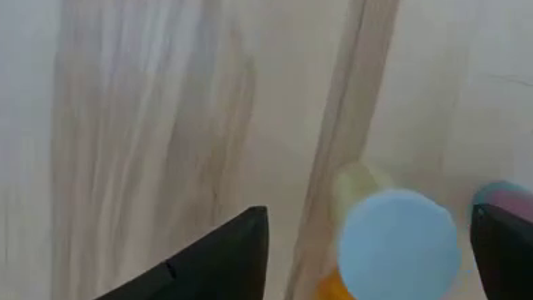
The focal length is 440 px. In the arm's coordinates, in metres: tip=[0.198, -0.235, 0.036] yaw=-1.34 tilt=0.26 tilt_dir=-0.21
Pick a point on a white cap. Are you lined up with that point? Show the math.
White cap: pixel (400, 255)
Going straight down, the gripper lands at: (371, 226)
Gap right in the picture ≈ 0.003 m
Gap up in the picture ≈ -0.001 m
Picture right, in the arm's axes = (cos(yaw), sin(yaw)) = (cos(-1.34), sin(-1.34)) = (0.229, -0.973)
Picture up, in the arm's axes = (-sin(yaw), cos(yaw)) = (0.973, 0.229)
Move = gap right × picture right + gap up × picture up = 0.003 × (0.229, -0.973) + (-0.001) × (0.973, 0.229) = (0.000, -0.003) m
Target = tip + move = (0.198, -0.235) + (0.000, -0.003) = (0.198, -0.238) m
Length of the move = √(0.000² + (-0.003)²) = 0.003 m
Lined up (within 0.02 m)? 0.003 < 0.02, so yes
